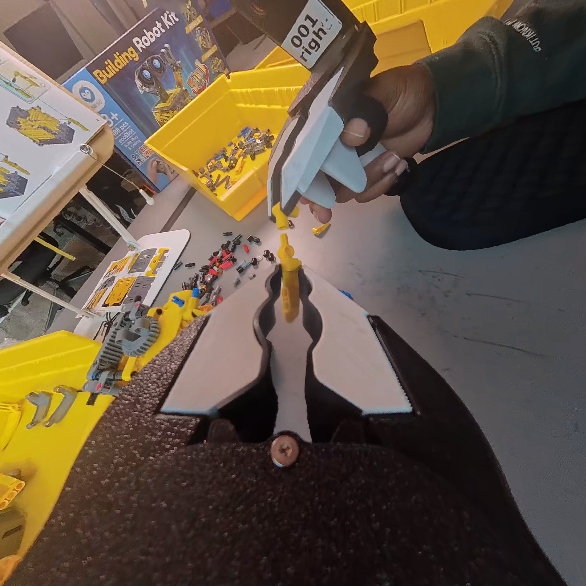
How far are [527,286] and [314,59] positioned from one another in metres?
0.246

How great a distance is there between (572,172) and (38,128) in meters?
0.537

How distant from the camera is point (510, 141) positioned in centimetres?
22.8

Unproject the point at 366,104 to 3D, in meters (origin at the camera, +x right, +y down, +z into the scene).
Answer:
(0.047, -0.120, 0.159)

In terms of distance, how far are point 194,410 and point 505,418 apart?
0.181 metres

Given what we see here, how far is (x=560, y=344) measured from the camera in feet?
0.513

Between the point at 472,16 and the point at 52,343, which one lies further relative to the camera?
the point at 472,16

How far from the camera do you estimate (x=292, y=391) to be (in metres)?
0.213

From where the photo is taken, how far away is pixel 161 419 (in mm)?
61

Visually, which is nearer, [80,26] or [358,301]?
[358,301]

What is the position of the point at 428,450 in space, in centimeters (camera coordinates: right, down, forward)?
(3.1, 3.6, 5.6)

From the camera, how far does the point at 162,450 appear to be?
2.18 inches

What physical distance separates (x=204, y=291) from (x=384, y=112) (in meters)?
0.267

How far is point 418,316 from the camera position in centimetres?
20.2

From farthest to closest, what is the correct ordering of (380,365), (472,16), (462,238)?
1. (472,16)
2. (462,238)
3. (380,365)

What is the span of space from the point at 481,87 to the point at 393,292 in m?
0.173

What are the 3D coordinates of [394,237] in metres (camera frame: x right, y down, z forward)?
(0.102, -0.055, 0.251)

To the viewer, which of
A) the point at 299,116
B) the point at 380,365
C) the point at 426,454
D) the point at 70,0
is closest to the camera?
the point at 426,454

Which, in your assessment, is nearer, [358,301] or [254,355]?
[254,355]

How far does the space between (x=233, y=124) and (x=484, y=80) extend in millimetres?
491

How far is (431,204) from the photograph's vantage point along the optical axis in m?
0.230

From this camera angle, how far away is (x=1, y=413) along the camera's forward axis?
349 mm

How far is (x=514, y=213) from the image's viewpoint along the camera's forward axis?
192mm
